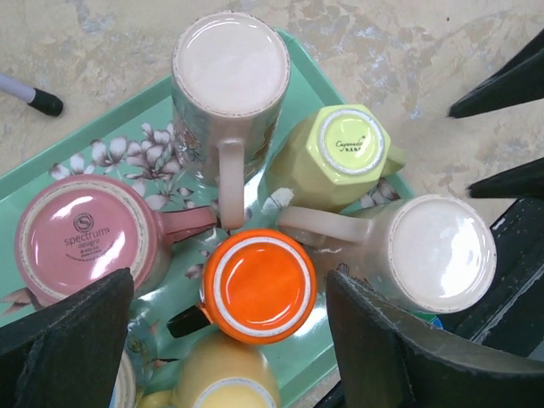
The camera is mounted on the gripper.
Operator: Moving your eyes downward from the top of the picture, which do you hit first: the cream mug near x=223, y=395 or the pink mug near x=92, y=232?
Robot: The pink mug
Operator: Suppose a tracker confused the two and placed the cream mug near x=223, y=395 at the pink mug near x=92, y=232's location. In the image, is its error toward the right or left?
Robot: Left
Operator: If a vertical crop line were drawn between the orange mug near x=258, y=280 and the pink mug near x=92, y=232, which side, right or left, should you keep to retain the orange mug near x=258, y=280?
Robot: Right
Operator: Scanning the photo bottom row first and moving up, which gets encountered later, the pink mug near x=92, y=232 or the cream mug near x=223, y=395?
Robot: The pink mug
